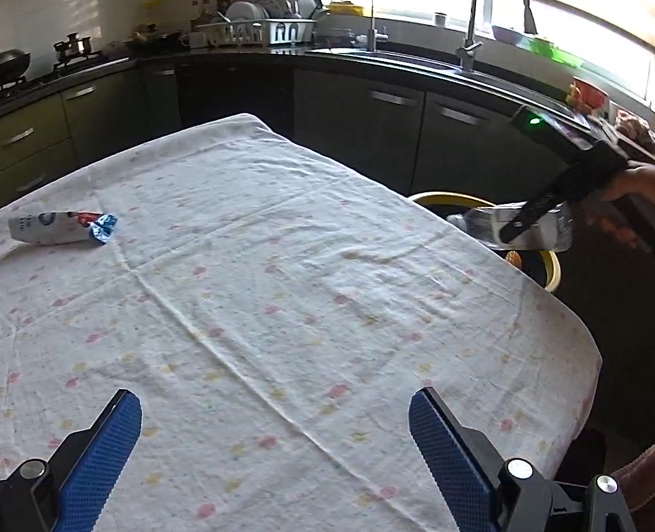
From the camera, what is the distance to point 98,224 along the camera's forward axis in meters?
0.284

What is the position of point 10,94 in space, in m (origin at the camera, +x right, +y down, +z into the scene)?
(-1.305, -0.808, 0.958)

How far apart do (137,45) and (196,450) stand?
74.63 inches

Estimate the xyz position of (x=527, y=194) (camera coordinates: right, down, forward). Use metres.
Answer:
(0.471, -0.172, 0.733)

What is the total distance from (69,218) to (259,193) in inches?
7.79

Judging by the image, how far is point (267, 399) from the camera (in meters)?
0.186

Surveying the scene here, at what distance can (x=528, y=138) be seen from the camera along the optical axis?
669 mm

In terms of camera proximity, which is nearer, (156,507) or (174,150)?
(156,507)

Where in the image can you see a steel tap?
[474,13]

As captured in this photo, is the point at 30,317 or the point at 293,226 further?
the point at 293,226

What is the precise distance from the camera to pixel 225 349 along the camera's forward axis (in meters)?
0.211

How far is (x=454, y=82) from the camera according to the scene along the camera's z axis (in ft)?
2.310

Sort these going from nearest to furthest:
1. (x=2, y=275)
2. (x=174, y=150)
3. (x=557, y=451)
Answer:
(x=557, y=451), (x=2, y=275), (x=174, y=150)

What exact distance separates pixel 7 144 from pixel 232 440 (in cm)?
150.1

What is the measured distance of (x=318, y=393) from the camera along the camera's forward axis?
0.634 ft

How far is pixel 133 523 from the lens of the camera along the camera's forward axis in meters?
0.119

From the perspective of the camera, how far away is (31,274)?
0.245 m

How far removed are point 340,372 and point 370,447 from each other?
50 mm
